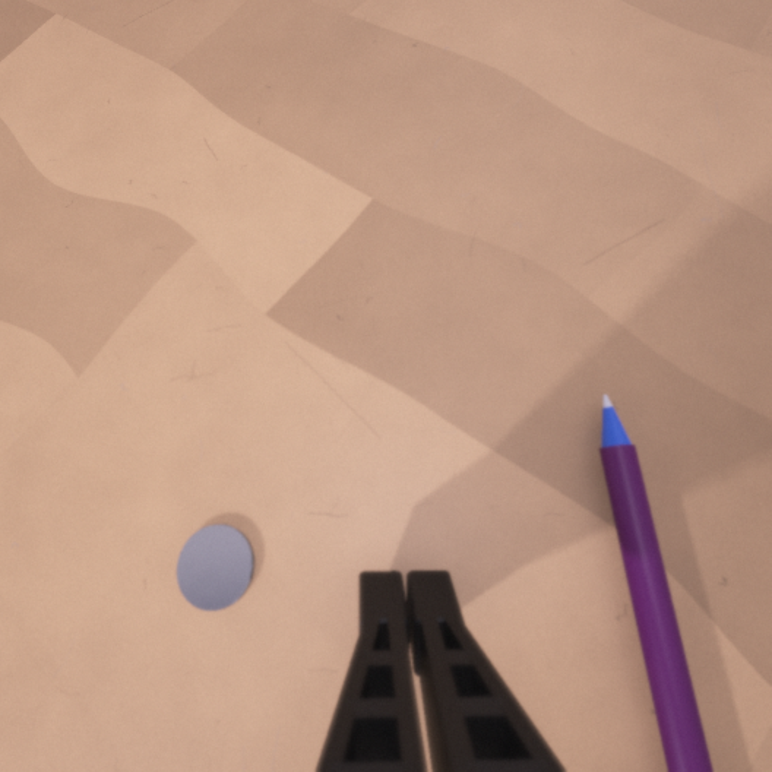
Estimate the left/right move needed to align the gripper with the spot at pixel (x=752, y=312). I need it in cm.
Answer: 9.0 cm right.
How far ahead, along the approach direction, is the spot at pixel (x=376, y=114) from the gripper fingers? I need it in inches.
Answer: 3.1 in.
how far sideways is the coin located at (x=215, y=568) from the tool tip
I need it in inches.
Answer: 1.8 in left.
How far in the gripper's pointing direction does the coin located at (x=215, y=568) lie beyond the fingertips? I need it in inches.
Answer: 0.5 in.
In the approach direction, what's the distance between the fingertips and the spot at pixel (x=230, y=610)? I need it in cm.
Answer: 0.8 cm.
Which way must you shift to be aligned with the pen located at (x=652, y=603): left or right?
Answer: Right.
